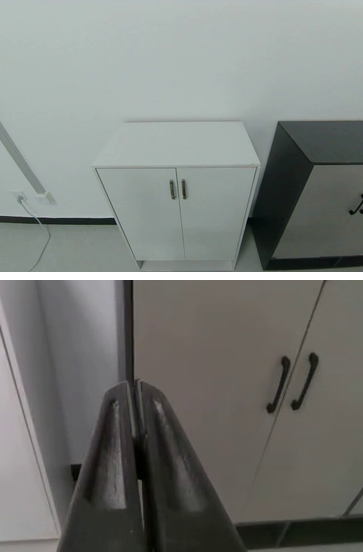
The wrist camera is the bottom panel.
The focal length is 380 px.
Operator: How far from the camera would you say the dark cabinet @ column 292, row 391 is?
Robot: The dark cabinet @ column 292, row 391 sits about 82.8 centimetres away.
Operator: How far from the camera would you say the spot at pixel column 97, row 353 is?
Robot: The spot at pixel column 97, row 353 sits about 103.1 centimetres away.
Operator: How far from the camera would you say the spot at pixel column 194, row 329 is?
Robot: The spot at pixel column 194, row 329 sits about 65.5 centimetres away.
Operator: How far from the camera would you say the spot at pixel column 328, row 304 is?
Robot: The spot at pixel column 328, row 304 sits about 67.8 centimetres away.
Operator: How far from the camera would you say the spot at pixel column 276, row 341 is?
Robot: The spot at pixel column 276, row 341 sits about 71.5 centimetres away.
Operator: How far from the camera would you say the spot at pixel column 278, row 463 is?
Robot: The spot at pixel column 278, row 463 sits about 104.0 centimetres away.
